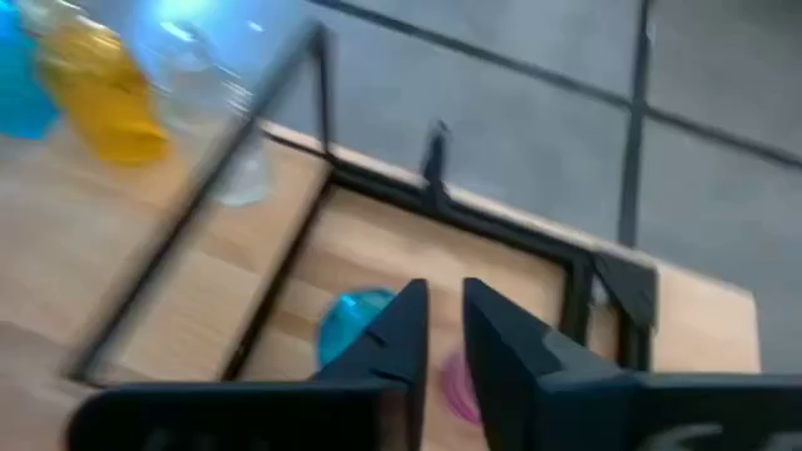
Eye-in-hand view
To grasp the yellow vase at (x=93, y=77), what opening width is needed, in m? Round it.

~0.06 meters.

